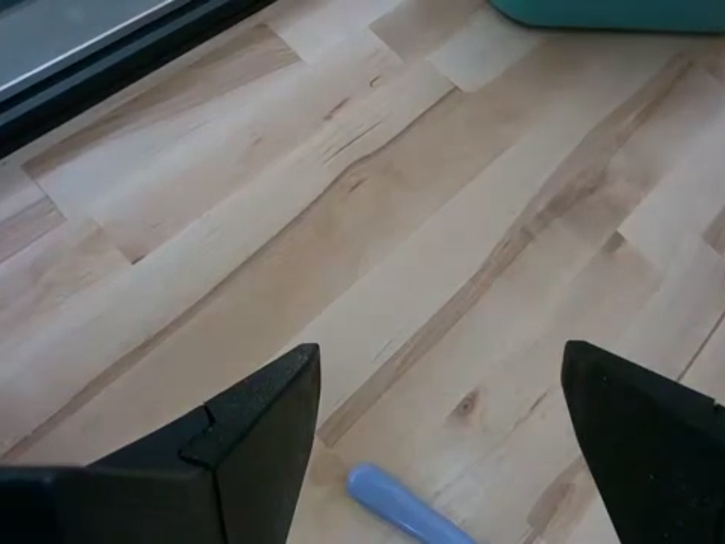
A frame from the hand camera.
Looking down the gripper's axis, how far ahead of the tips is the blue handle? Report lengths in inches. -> approx. 4 inches
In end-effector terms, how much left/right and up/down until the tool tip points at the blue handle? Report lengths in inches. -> left by 1 inch and down by 5 inches
